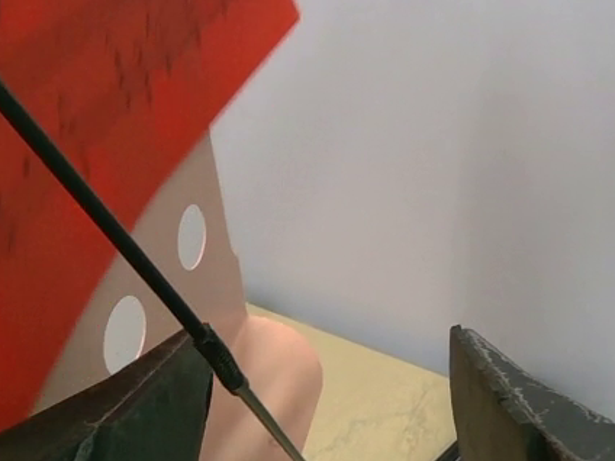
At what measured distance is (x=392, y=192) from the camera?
26.86 inches

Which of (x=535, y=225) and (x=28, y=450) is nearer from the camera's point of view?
(x=28, y=450)

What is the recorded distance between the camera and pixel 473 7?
53.3 centimetres

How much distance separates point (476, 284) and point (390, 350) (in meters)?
0.162

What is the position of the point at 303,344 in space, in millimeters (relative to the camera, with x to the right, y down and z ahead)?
(-1, 41, 228)

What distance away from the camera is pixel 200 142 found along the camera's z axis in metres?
0.183

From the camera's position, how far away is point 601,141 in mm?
531

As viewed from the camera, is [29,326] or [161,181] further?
[161,181]

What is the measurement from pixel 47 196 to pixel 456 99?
1.683 ft

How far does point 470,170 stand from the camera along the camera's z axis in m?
0.616

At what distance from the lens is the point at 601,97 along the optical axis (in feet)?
1.681

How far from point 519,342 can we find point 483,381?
63.2cm

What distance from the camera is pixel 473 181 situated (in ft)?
2.039

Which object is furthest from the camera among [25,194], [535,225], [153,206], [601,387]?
[601,387]

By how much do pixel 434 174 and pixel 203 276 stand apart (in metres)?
0.481

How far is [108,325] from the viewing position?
146 millimetres

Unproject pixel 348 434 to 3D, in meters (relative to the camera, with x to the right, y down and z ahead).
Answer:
(0.047, 0.227, 0.689)

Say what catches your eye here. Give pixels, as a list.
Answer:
- thin black holder wire (28, 138)
